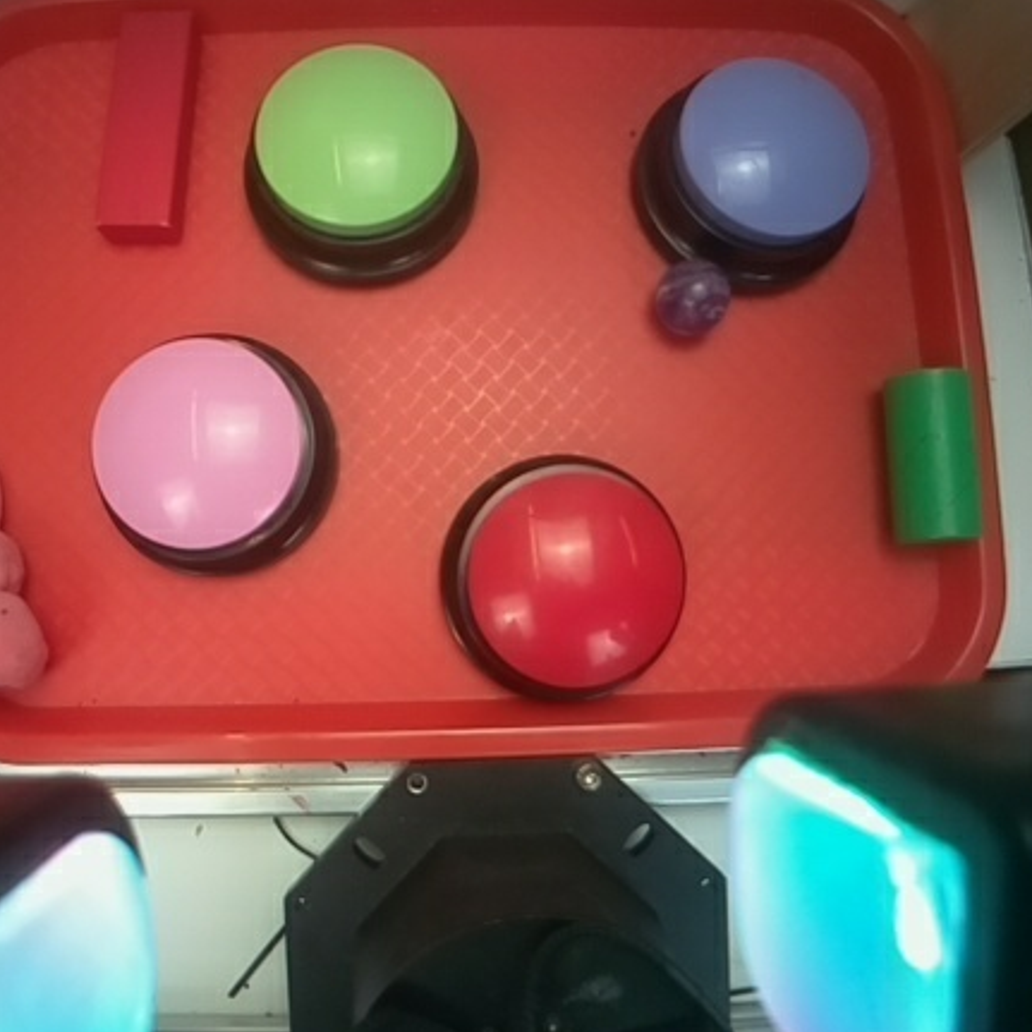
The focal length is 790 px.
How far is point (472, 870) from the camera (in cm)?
24.6
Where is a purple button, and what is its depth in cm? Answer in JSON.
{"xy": [765, 156], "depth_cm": 27.2}
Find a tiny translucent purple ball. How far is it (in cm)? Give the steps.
Position in the image: (688, 302)
Endpoints: (660, 328), (719, 269)
Size in the image = sqrt((719 - 660)^2 + (328 - 269)^2) = 83 px
Physical size ≈ 2.9 cm
Distance from the camera = focal length * physical size / size in the image = 790 * 2.9 / 83 = 27.6 cm
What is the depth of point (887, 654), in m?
0.299
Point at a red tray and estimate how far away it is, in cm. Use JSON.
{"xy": [439, 709], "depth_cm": 29.1}
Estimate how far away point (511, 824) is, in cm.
27.5
